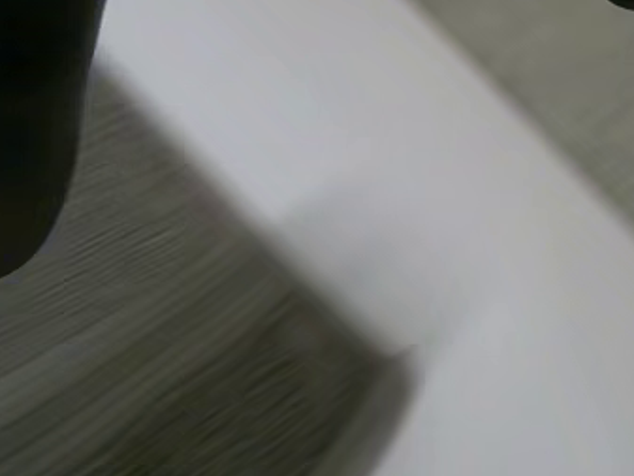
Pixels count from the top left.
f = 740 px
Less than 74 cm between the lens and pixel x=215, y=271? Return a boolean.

true

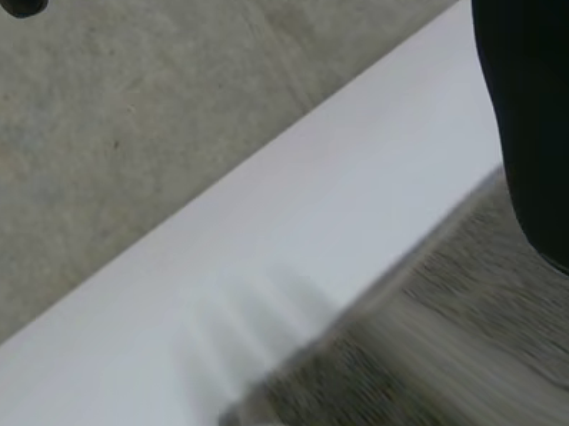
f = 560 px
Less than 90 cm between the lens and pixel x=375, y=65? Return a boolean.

true

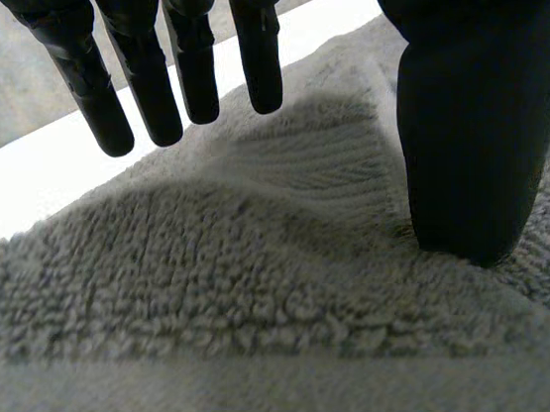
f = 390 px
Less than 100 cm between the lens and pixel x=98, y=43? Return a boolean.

true

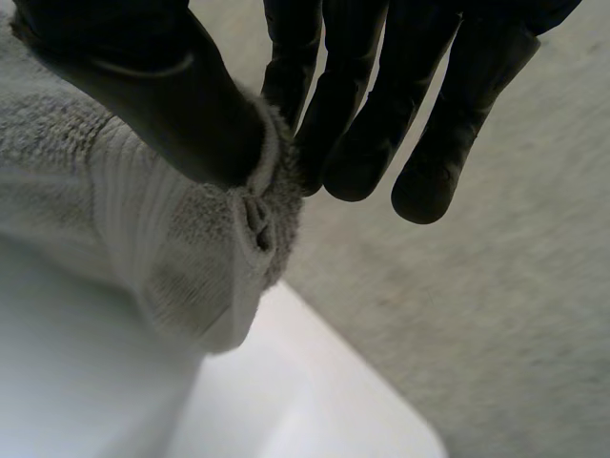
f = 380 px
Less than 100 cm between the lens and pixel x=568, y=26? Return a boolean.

true

